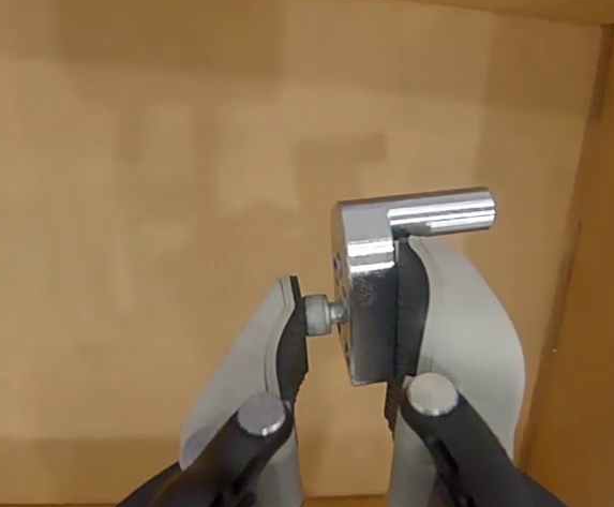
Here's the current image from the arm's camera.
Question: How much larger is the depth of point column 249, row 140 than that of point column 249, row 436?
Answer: ~0.098 metres

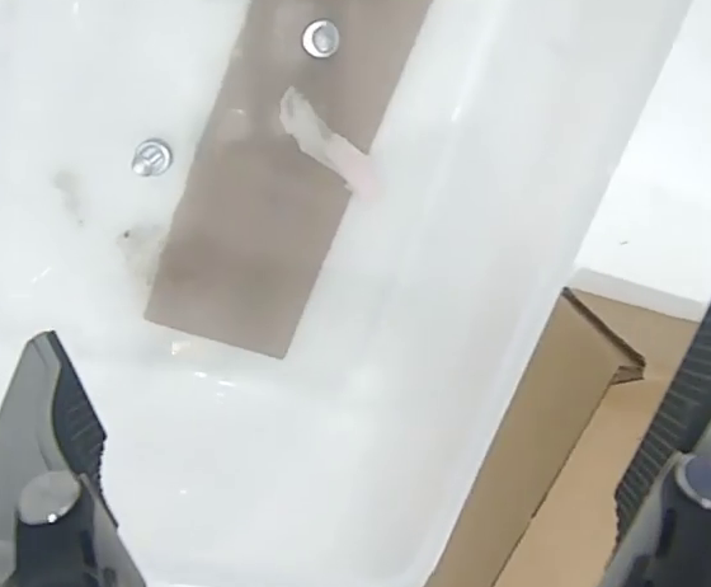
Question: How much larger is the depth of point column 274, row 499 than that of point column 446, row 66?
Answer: ~0.086 metres

